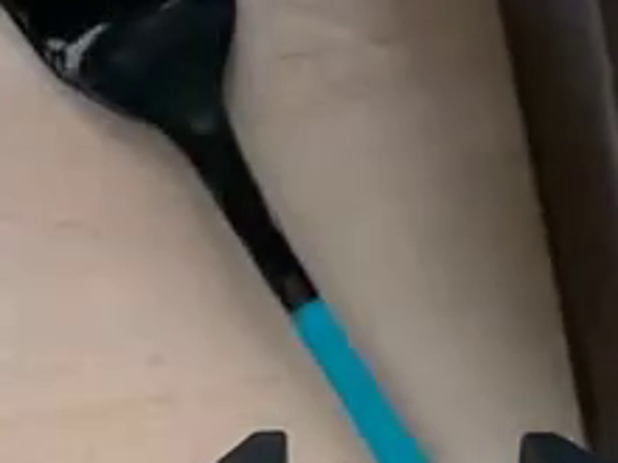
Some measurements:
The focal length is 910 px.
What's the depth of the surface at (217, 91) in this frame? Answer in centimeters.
11.4 centimeters
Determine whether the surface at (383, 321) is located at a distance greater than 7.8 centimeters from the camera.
yep
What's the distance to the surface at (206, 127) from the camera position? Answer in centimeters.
11.6 centimeters
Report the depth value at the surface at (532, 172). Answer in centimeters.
12.2 centimeters
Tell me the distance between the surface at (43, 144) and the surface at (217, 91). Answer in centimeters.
2.3 centimeters
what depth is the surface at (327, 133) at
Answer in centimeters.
11.8 centimeters
